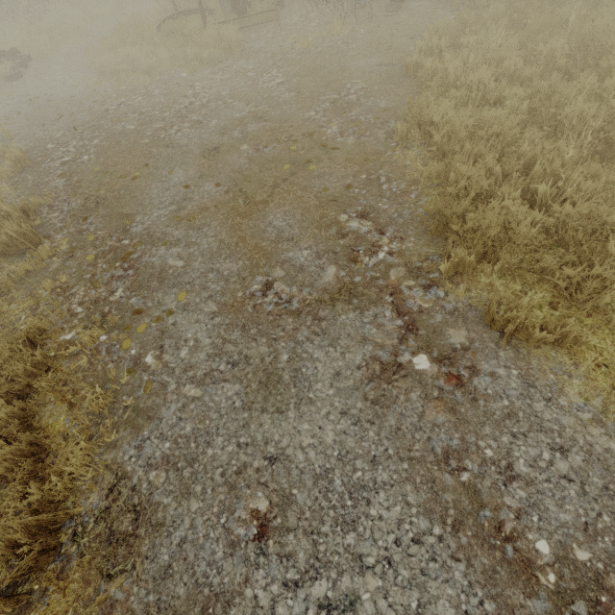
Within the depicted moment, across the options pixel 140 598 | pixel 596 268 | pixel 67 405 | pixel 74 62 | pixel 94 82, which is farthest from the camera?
pixel 74 62

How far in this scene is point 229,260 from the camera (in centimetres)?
400

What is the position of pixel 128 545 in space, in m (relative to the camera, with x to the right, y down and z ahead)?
(-1.38, 1.83, 2.37)

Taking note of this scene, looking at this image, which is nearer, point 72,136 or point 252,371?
point 252,371

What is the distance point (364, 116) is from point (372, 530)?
6203 millimetres

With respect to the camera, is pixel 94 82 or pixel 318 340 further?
pixel 94 82

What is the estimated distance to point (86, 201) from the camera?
5.38m

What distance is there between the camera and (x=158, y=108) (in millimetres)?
7367

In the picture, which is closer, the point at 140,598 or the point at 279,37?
the point at 140,598

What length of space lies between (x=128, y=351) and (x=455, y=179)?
14.6 ft

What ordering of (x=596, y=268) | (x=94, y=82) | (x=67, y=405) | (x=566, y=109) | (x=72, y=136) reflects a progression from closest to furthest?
(x=596, y=268) < (x=67, y=405) < (x=566, y=109) < (x=72, y=136) < (x=94, y=82)

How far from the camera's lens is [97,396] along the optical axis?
2973 millimetres

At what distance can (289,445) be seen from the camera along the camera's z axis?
2.61 meters

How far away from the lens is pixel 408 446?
247cm

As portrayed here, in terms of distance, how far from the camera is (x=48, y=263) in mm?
4523

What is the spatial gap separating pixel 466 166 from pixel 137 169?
557 cm

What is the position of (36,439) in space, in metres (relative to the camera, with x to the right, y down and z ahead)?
(-2.48, 1.21, 2.81)

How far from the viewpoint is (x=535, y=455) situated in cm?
231

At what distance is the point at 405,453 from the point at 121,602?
231 centimetres

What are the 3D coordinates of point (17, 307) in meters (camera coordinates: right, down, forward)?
(-3.85, -0.01, 4.09)

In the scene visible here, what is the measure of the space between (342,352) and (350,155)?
11.6ft

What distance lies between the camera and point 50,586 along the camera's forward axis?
2289mm

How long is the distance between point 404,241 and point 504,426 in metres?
2.21
